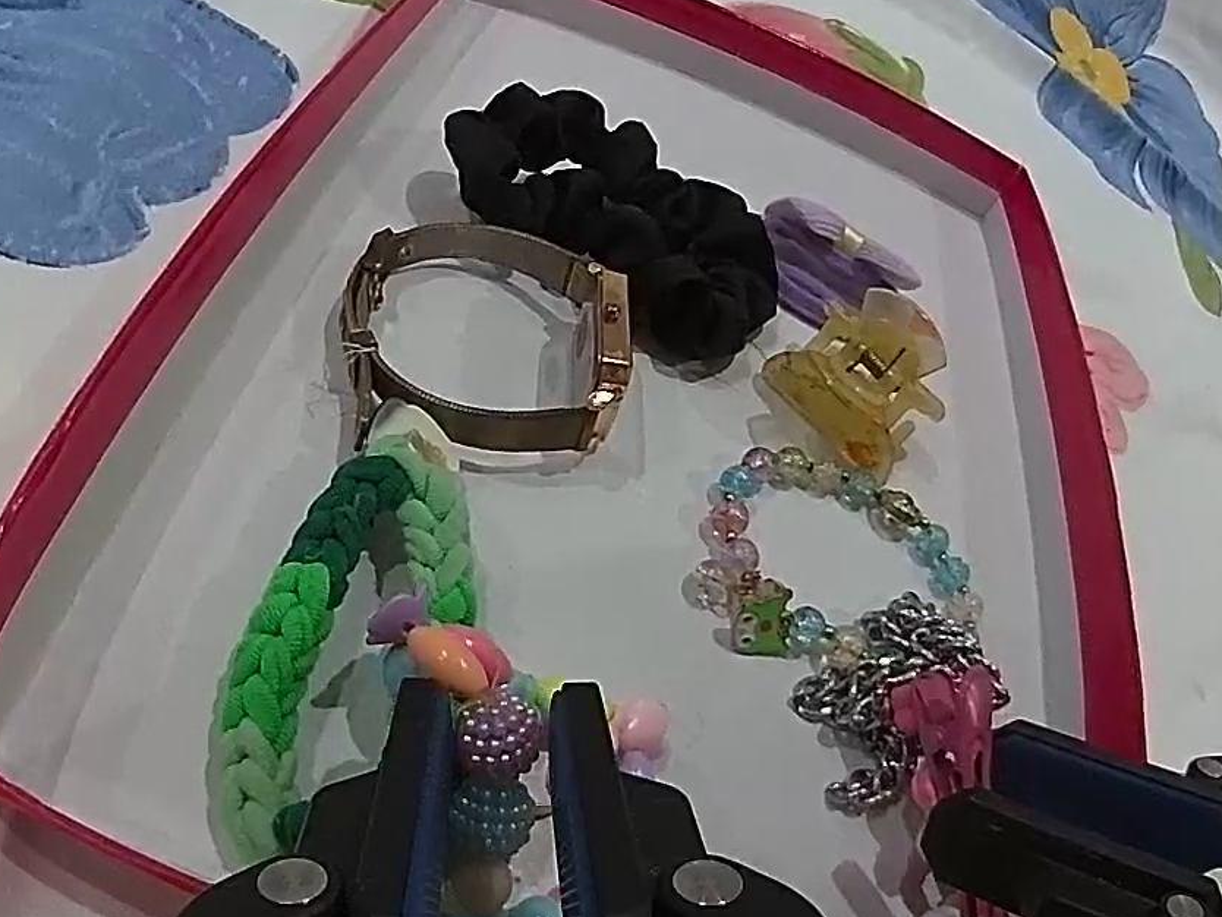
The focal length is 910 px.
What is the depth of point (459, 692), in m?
0.128
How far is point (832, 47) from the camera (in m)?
0.313
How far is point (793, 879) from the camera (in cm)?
14.7
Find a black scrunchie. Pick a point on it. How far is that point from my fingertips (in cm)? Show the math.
Where the fingertips would meet: at (499, 716), depth ≈ 13.1 cm
Black scrunchie: at (701, 260), depth ≈ 21.6 cm
Ahead = object depth - fingertip depth = 21.6 - 13.1 = 8.5 cm
Right of the fingertips ≈ 5.0 cm
Down from the fingertips ≈ -8.9 cm
Straight-line distance = sqrt(ahead^2 + right^2 + down^2) = sqrt(8.5^2 + 5.0^2 + (-8.9)^2) = 13.3 cm
